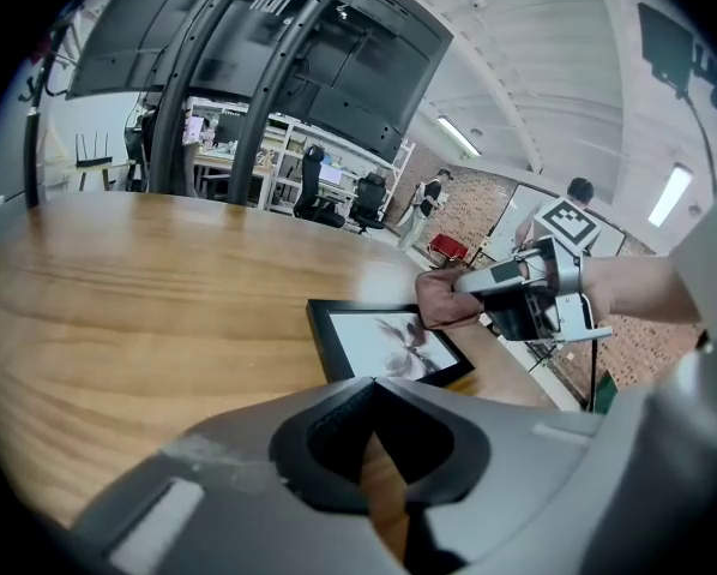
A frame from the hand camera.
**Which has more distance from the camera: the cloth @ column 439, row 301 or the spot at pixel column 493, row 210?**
Looks like the spot at pixel column 493, row 210.

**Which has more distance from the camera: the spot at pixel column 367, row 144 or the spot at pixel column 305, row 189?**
Looks like the spot at pixel column 305, row 189.

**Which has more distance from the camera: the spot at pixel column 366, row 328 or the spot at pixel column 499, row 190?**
Looks like the spot at pixel column 499, row 190.

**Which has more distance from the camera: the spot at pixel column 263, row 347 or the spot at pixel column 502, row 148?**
Looks like the spot at pixel column 502, row 148.

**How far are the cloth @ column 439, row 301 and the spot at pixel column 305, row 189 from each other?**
Roughly 193.9 centimetres in a straight line.

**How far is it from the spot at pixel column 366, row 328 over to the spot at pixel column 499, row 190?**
About 395.1 centimetres apart.

